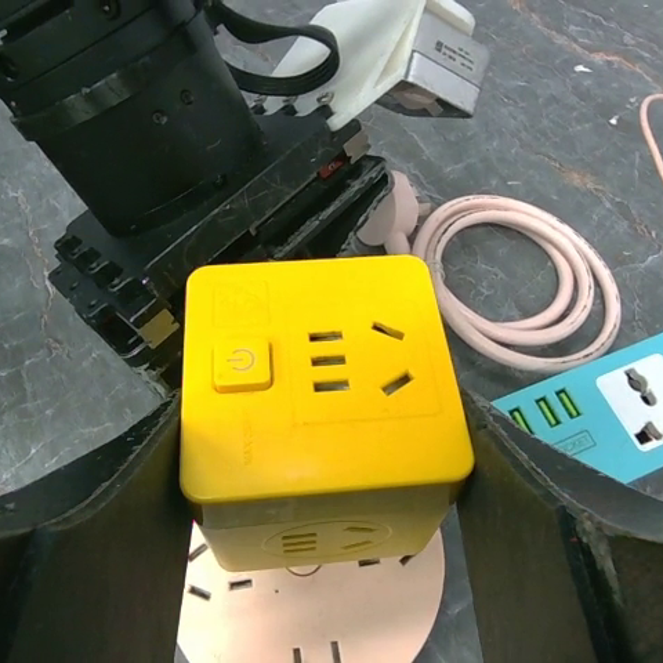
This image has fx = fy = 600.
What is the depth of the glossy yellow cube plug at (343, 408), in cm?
12.3
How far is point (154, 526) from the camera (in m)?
0.102
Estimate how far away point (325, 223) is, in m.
0.181
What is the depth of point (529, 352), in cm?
28.1
